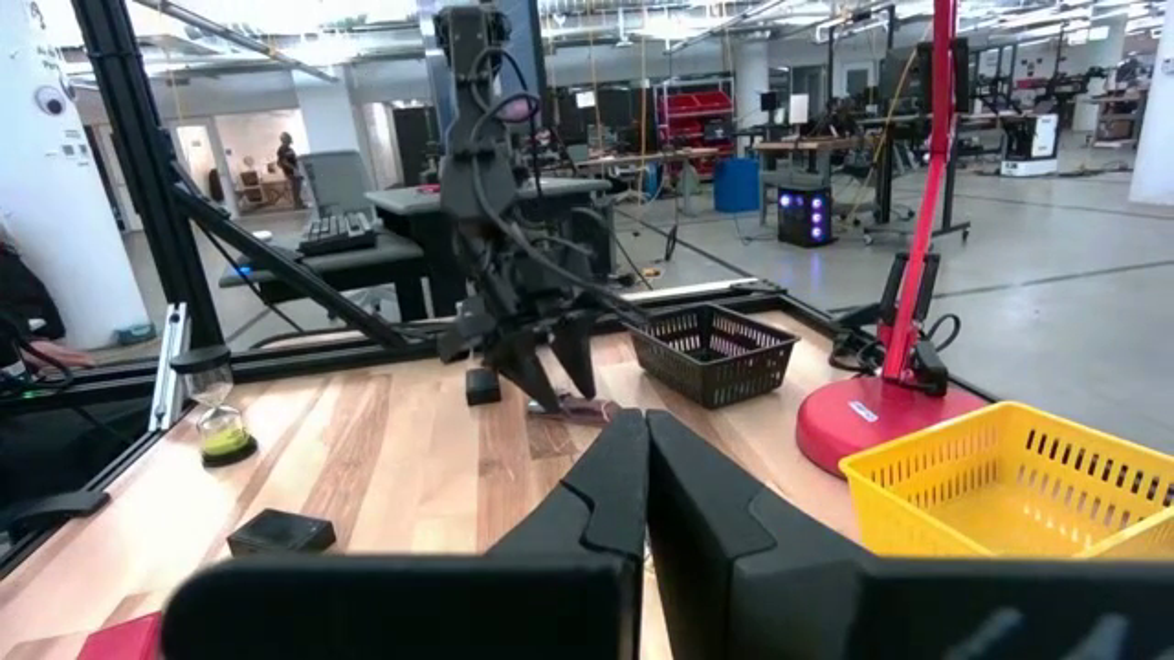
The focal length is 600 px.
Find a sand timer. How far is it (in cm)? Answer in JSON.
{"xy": [202, 365], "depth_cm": 50.4}
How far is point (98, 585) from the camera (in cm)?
38.4
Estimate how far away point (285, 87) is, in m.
3.811
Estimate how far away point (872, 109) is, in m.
4.395
